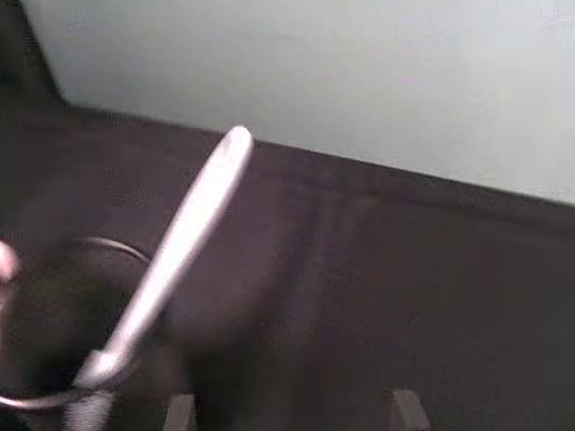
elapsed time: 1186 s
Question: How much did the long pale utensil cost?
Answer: The photo doesn't show its price, so I can't tell.

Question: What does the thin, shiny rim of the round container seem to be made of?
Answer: The rim looks like it is made of metal, though the photo is blurry.

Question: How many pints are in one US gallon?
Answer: There are 8 pints in one US gallon.

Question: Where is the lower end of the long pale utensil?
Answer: Its lower end is at the round, dark container with the shiny rim, at the lower left.

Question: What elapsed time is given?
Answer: 1186 s

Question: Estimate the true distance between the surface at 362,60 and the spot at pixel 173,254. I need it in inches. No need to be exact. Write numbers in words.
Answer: Twenty-three inches

